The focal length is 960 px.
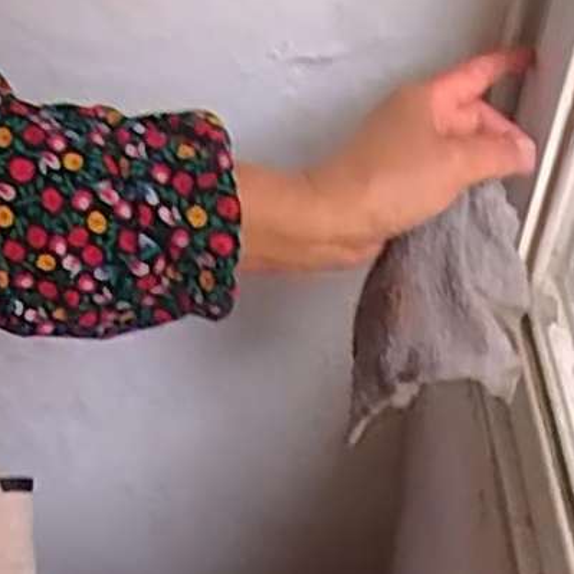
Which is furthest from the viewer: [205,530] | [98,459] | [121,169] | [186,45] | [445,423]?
[205,530]

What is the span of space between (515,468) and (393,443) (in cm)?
29.8

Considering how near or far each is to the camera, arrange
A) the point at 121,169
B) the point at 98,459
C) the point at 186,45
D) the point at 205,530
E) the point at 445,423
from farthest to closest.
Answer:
the point at 205,530 > the point at 98,459 > the point at 445,423 > the point at 186,45 > the point at 121,169

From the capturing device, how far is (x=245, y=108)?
0.521 metres

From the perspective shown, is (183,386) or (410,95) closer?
(410,95)

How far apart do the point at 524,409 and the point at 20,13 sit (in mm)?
324

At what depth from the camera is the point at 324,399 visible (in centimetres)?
77.7

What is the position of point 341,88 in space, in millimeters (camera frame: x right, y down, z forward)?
(30, -108, 521)

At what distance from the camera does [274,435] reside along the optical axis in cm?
81.9

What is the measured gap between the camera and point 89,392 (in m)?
0.771

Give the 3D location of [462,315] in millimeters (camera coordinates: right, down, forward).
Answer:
(76, 12, 422)

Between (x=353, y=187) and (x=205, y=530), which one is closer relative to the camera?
(x=353, y=187)

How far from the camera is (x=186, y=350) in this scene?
719 millimetres

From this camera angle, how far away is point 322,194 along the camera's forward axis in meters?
0.414

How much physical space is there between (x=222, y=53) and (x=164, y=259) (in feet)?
0.464

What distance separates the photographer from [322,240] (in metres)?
0.421

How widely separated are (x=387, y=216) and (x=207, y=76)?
5.67 inches

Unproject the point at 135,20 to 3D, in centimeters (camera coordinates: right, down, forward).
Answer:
(-7.6, -13.5, 47.5)

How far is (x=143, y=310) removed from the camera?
436 mm

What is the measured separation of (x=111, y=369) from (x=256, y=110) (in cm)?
29.9

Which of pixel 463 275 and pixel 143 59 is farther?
pixel 143 59

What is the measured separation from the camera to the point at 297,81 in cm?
51.3

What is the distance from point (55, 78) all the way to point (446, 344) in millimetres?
248
